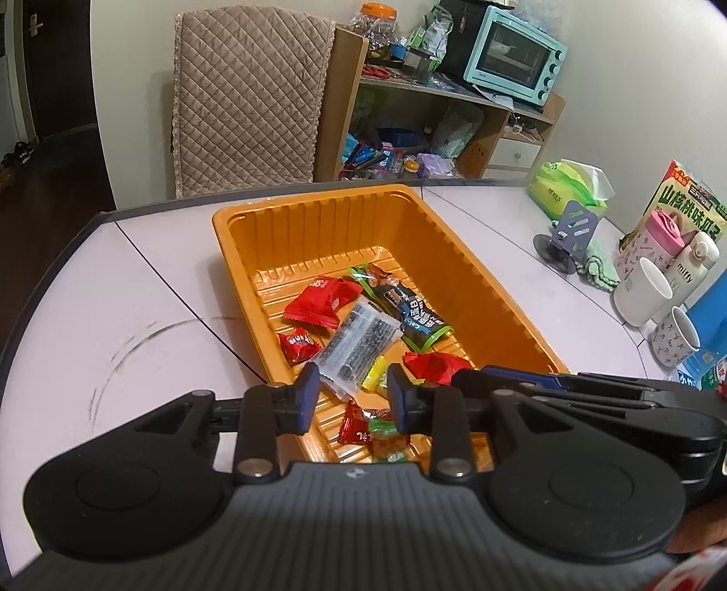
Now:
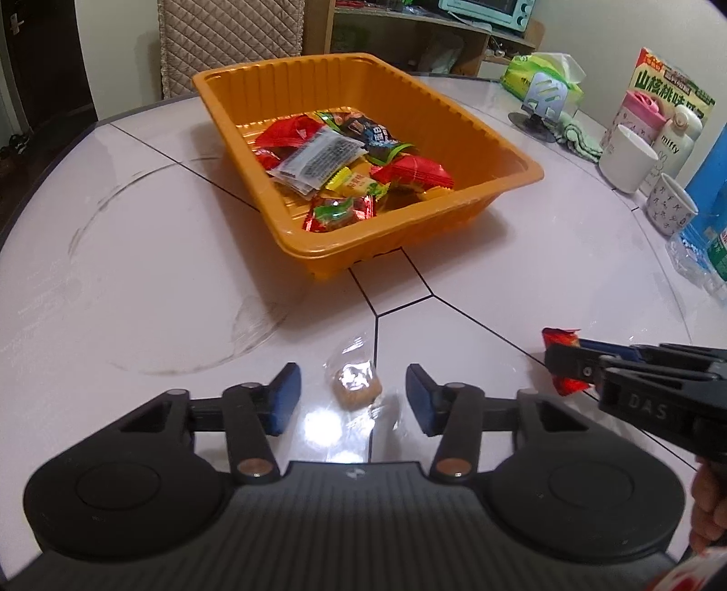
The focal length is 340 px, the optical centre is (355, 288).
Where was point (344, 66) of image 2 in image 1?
[380, 204]
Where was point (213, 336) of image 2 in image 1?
hidden
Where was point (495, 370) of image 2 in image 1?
hidden
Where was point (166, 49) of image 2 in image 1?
[180, 99]
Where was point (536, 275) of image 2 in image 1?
hidden
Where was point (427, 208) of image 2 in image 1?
hidden
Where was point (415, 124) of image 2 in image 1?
[451, 293]
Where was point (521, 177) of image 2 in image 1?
hidden
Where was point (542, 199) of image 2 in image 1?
hidden
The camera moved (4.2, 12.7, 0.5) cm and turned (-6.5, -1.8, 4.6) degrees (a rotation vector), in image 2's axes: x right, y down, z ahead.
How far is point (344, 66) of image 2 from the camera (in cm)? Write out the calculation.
In image 1: (380, 204)
Lens distortion: too large to triangulate
Depth ≈ 33.8 cm
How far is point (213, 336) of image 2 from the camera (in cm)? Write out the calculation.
In image 1: hidden, so can't triangulate
Depth ≈ 19.2 cm
